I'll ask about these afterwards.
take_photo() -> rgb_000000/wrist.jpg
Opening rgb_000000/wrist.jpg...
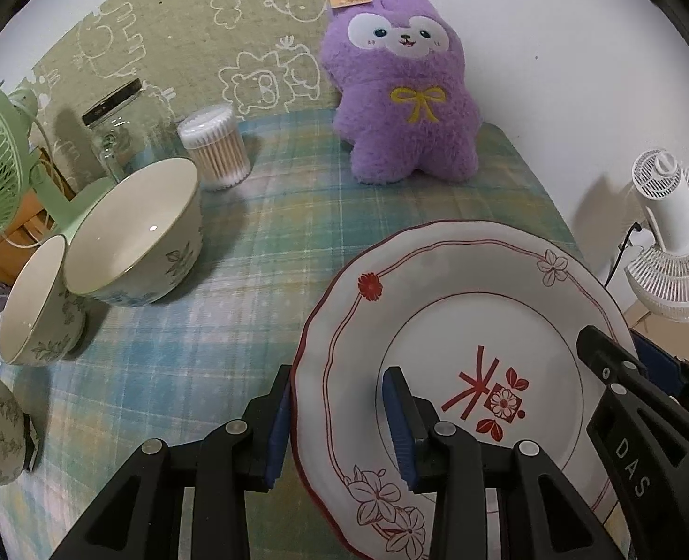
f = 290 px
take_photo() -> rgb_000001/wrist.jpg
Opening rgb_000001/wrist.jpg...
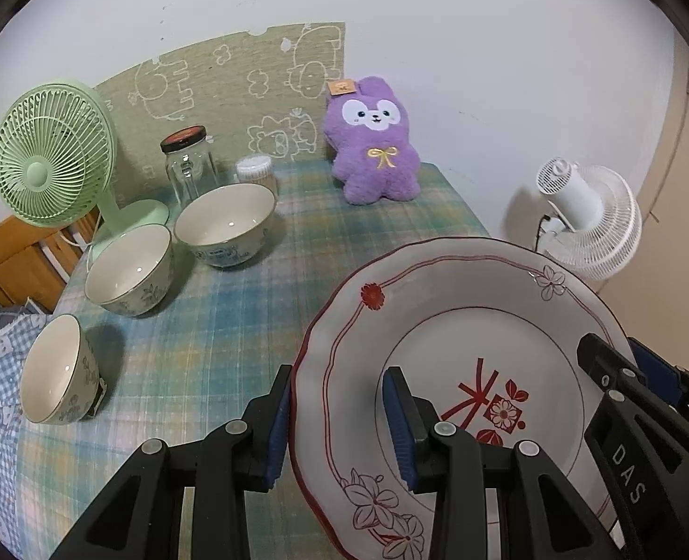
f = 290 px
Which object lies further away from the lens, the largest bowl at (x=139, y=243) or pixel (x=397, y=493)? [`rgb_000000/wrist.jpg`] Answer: The largest bowl at (x=139, y=243).
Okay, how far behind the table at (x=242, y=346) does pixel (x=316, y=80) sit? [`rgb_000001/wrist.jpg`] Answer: ~0.138 m.
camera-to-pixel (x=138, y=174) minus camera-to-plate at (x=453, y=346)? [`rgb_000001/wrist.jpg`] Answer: ~0.313 m.
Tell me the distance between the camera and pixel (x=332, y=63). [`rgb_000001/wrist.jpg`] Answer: ~0.383 m.
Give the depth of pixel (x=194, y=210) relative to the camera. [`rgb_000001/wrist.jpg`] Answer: ~0.322 m.
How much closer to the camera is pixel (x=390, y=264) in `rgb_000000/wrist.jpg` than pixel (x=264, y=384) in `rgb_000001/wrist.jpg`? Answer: 0.106 m.
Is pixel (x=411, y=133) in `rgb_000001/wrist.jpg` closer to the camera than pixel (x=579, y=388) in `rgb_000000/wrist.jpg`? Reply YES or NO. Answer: NO.
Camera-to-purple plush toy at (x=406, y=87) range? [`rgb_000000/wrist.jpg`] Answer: ~0.186 m.
